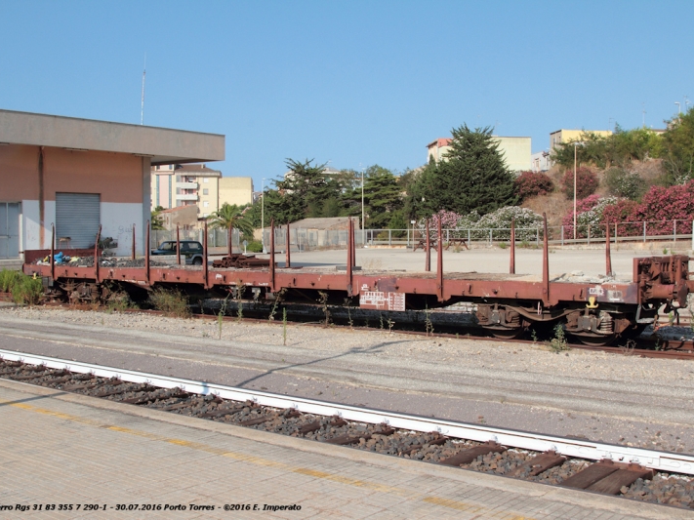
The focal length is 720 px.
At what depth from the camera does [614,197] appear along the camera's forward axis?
53.6m

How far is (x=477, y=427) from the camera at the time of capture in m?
6.49

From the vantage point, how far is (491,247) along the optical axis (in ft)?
161

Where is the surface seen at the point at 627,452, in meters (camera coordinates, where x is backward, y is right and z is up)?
(-5.69, 2.24, -1.54)

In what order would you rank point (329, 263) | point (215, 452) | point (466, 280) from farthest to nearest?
point (329, 263)
point (466, 280)
point (215, 452)

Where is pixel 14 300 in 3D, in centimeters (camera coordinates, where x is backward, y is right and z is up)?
(-2018, -928, -112)

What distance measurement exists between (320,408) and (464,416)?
4.91ft

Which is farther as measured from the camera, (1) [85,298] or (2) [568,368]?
(1) [85,298]

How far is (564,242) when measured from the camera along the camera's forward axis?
4814 cm

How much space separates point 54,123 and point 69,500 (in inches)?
1055

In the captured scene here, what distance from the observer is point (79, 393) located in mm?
8717

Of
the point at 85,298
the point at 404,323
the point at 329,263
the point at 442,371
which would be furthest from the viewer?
the point at 329,263

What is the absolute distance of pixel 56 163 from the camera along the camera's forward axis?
29.7m

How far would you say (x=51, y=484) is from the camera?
5.17 metres

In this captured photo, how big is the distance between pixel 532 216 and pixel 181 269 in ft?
141

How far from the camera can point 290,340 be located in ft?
42.7

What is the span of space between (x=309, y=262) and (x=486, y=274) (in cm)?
2411

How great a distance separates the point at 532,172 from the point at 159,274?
61.4 meters

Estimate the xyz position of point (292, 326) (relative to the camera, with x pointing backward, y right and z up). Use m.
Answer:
(-14.77, -1.12, -1.37)

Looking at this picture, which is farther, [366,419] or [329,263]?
[329,263]

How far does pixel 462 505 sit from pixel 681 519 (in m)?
1.34

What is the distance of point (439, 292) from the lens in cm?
1179

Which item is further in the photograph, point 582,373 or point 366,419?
point 582,373
